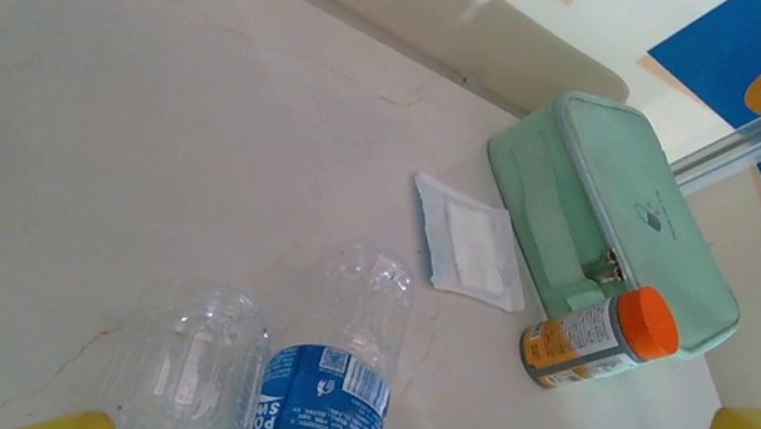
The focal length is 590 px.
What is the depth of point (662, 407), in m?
0.595
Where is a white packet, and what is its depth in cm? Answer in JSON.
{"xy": [475, 262], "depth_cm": 47.2}
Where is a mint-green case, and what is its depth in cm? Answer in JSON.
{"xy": [589, 190], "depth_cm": 48.3}
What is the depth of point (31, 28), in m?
0.304
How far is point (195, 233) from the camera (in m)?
0.319
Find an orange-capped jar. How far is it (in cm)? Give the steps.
Location: (603, 339)
Edge pixels: (524, 365), (673, 315)
Apparent size = sqrt((673 - 524)^2 + (365 - 315)^2) = 157 px
Physical size ≈ 11.8 cm
Distance from the camera = focal length * physical size / apparent size = 590 * 11.8 / 157 = 44.3 cm
